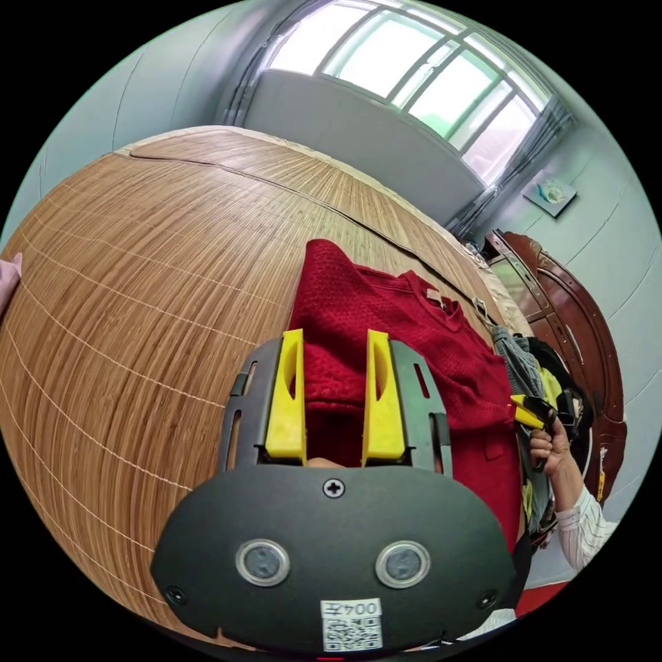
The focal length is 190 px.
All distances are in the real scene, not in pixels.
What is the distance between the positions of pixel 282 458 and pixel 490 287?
1626 millimetres

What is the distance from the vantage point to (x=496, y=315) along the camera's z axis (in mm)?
775

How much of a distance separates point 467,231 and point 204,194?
104.24 inches

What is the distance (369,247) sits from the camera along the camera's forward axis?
0.409 m

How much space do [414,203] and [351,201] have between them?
1.877m

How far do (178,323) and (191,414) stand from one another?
88 millimetres

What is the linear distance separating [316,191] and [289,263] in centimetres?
36.2

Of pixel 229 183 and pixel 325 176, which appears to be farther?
pixel 325 176

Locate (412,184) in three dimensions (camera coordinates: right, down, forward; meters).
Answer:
(0.863, -1.647, 1.624)

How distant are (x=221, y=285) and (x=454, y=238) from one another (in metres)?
1.788

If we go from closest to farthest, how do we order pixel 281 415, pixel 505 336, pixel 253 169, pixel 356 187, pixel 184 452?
pixel 281 415
pixel 184 452
pixel 253 169
pixel 505 336
pixel 356 187

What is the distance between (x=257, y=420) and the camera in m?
0.069

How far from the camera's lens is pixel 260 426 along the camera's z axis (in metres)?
0.067

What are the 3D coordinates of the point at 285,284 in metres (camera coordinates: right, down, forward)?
(-0.062, -0.066, 0.239)

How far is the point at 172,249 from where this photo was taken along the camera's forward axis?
18.1cm

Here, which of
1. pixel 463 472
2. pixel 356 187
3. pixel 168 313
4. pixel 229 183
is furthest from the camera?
pixel 356 187

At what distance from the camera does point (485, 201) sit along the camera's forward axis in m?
1.499

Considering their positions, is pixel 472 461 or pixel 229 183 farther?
pixel 229 183

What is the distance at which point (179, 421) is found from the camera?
4.56 inches

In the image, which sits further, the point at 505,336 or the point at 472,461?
the point at 505,336

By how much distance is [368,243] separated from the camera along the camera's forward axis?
0.420 meters

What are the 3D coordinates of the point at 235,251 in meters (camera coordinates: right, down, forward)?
(-0.131, -0.113, 0.226)

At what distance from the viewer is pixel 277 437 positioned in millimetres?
64
